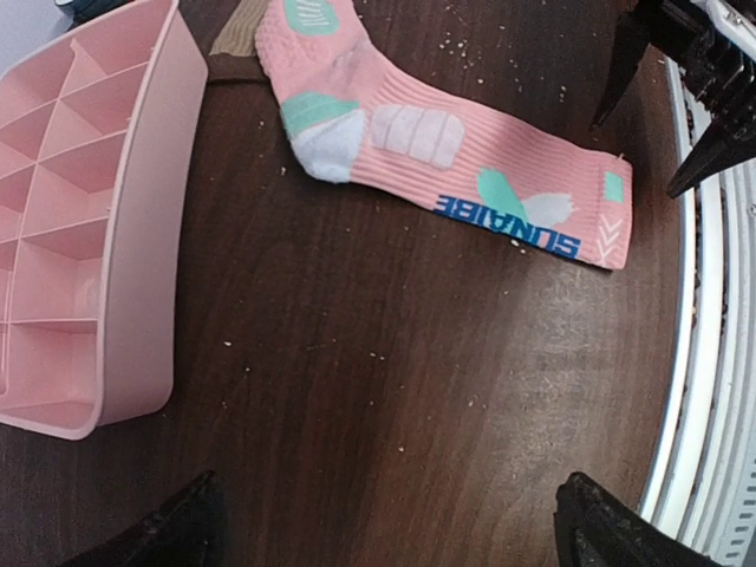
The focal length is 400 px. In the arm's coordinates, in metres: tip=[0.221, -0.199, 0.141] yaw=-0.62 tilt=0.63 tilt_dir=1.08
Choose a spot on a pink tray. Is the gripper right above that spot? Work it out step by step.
Pink tray: pixel (100, 106)
Going straight down, the gripper lands at: (412, 431)
Gap right in the image ≈ -0.244 m
Gap up in the image ≈ 0.229 m
Image right, in the arm's axes = (cos(yaw), sin(yaw)) = (cos(-0.62), sin(-0.62)) = (0.814, -0.581)
Image up, in the arm's axes = (-sin(yaw), cos(yaw)) = (0.581, 0.814)
Move = gap right × image right + gap up × image up = -0.244 × (0.814, -0.581) + 0.229 × (0.581, 0.814) = (-0.066, 0.328) m
Target = tip + move = (0.221, -0.199) + (-0.066, 0.328) = (0.155, 0.129) m
Distance to move = √((-0.066)² + 0.328²) = 0.335 m
Lined up (within 0.02 m)? 0.335 ≥ 0.02, so no
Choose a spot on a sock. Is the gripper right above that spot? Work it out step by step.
Sock: pixel (363, 123)
Going straight down, the gripper lands at: (412, 431)
Gap right in the image ≈ -0.029 m
Gap up in the image ≈ 0.185 m
Image right, in the arm's axes = (cos(yaw), sin(yaw)) = (cos(-0.62), sin(-0.62)) = (0.814, -0.581)
Image up, in the arm's axes = (-sin(yaw), cos(yaw)) = (0.581, 0.814)
Move = gap right × image right + gap up × image up = -0.029 × (0.814, -0.581) + 0.185 × (0.581, 0.814) = (0.084, 0.167) m
Target = tip + move = (0.221, -0.199) + (0.084, 0.167) = (0.305, -0.032) m
Distance to move = √(0.084² + 0.167²) = 0.187 m
Lined up (within 0.02 m)? 0.187 ≥ 0.02, so no
